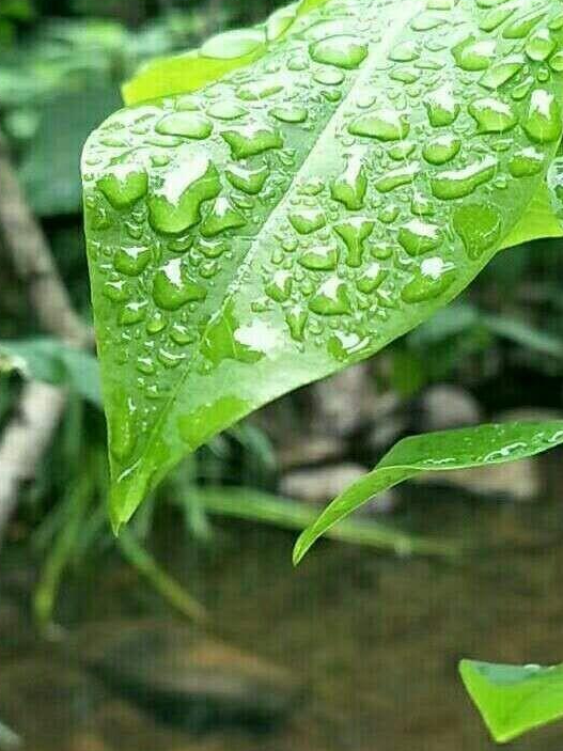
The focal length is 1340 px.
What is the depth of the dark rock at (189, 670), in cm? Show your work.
Edge pixels: (84, 638), (288, 721)
Actual size ~ 25.8 cm
Apparent size = sqrt((288 - 84)**2 + (721 - 638)**2) = 220 px
Depth = focal length * actual size / apparent size = 1340 * 25.8 / 220 = 157.1 cm
